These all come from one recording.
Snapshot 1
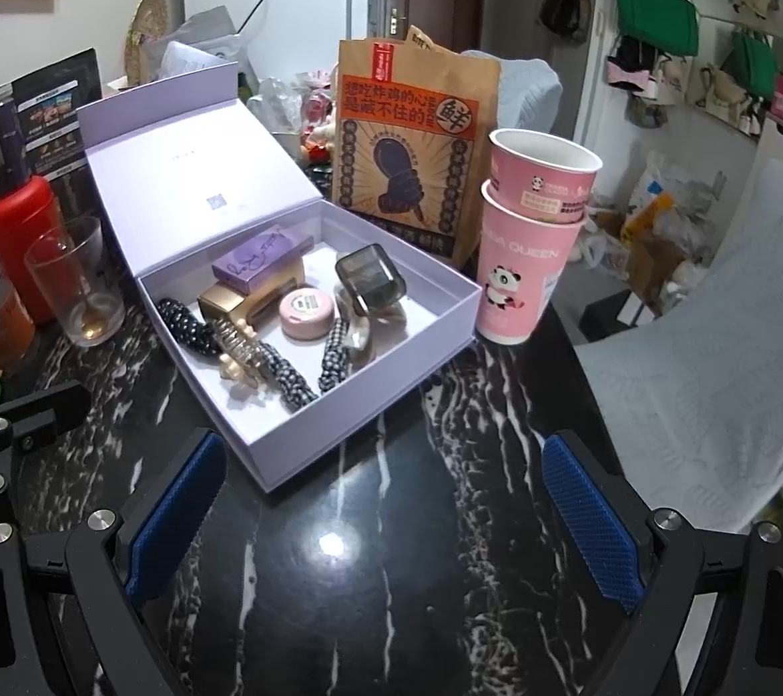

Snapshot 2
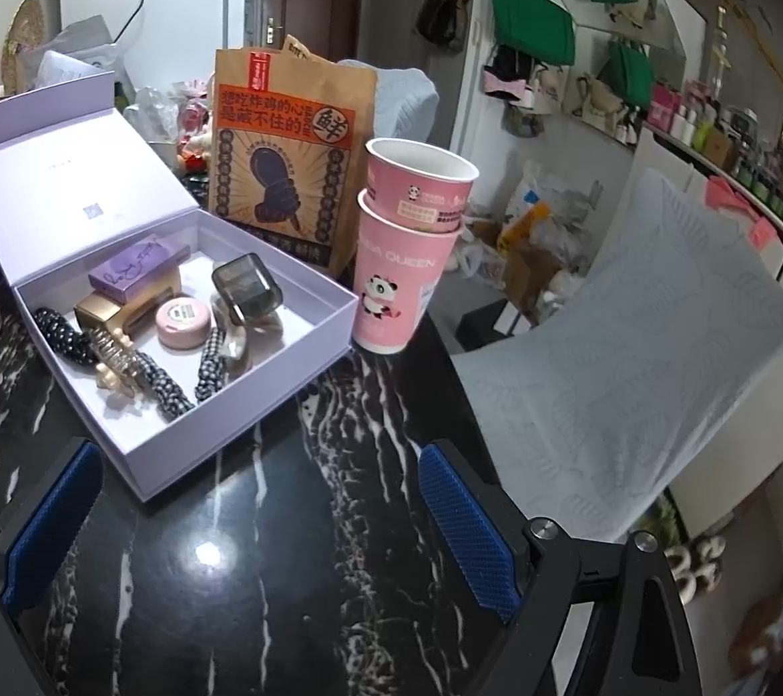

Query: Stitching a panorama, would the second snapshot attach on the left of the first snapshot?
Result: no
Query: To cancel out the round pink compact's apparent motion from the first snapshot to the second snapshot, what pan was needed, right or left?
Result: left
